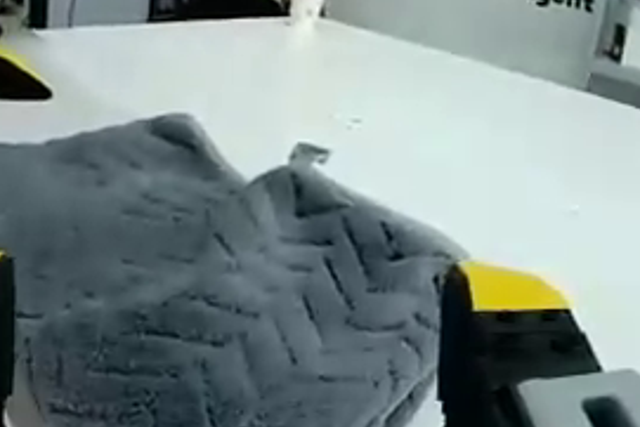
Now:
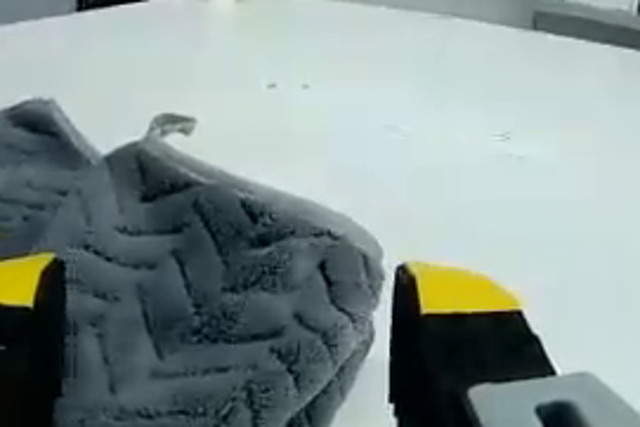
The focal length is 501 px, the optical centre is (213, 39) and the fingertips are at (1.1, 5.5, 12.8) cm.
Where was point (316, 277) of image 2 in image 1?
[431, 287]
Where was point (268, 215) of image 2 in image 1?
[401, 235]
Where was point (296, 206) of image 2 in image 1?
[421, 230]
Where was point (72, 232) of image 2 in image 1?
[244, 236]
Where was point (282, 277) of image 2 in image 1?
[408, 285]
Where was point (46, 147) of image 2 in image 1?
[179, 157]
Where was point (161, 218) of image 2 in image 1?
[314, 231]
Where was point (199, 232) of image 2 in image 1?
[346, 245]
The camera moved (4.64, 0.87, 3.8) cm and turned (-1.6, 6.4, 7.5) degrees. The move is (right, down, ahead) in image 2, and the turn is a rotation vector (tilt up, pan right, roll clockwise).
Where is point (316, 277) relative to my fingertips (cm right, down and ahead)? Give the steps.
Same point in image 1: (431, 287)
Lens distortion: too large to triangulate
Estimated depth ≈ 13.8 cm
Right of the camera ≈ 3.1 cm
Down from the camera ≈ 7.2 cm
From the fingertips = (right, down, depth) - fingertips = (3.1, 7.2, 13.8) - (1.1, 5.5, 12.8) = (2.0, 1.7, 1.0) cm
Between the fingers? maybe
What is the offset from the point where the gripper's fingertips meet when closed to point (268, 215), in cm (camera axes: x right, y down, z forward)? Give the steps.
Same point in image 1: (401, 235)
Lens distortion: too large to triangulate
Estimated depth ≈ 15.2 cm
Right of the camera ≈ 1.7 cm
Down from the camera ≈ 5.6 cm
From the fingertips = (right, down, depth) - fingertips = (1.7, 5.6, 15.2) - (1.1, 5.5, 12.8) = (0.6, 0.1, 2.4) cm
Between the fingers? no
